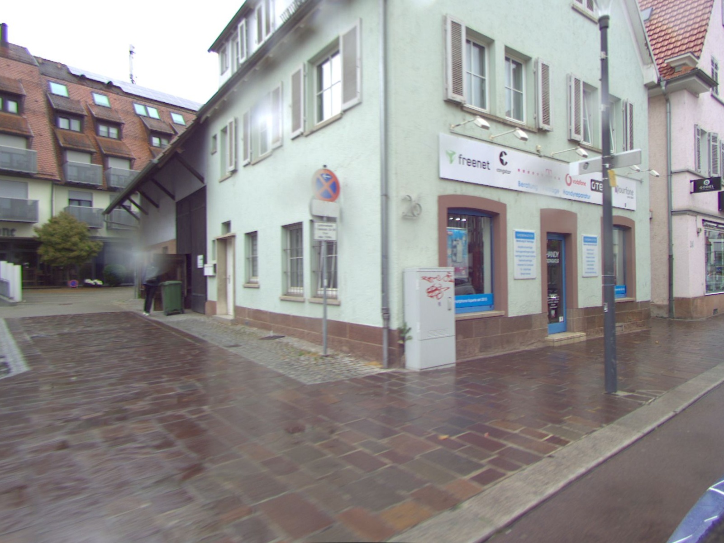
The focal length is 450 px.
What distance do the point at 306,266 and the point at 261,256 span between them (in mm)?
2167

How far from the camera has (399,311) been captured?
263 inches

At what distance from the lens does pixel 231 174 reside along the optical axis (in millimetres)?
12191

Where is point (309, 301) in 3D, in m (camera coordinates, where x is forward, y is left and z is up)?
(8.79, 1.03, -0.56)

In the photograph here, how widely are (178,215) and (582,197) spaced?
13768mm

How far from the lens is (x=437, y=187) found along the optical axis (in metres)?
7.16

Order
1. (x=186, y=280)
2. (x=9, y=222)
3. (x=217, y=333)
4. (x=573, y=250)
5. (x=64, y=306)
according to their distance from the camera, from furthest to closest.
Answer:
(x=9, y=222) > (x=64, y=306) > (x=186, y=280) > (x=217, y=333) > (x=573, y=250)

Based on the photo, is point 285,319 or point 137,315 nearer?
point 285,319

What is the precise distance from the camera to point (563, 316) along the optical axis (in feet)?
31.4

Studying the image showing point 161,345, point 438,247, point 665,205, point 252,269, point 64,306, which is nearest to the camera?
point 438,247

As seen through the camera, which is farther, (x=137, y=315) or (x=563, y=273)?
(x=137, y=315)

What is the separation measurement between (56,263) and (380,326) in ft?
89.9

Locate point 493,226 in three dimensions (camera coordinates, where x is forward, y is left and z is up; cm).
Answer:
(821, -241, 79)

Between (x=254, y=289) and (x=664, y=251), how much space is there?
13.1 m

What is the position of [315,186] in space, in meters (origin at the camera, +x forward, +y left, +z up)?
(7.50, 0.77, 1.37)

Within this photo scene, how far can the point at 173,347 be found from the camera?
8657mm

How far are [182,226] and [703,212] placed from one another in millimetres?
17986

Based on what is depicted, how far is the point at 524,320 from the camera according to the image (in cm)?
847

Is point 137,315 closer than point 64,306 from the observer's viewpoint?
Yes

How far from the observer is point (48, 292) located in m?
26.3

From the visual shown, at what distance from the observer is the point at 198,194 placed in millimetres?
14880

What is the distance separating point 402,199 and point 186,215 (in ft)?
38.0

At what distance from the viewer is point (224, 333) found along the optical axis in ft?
33.8
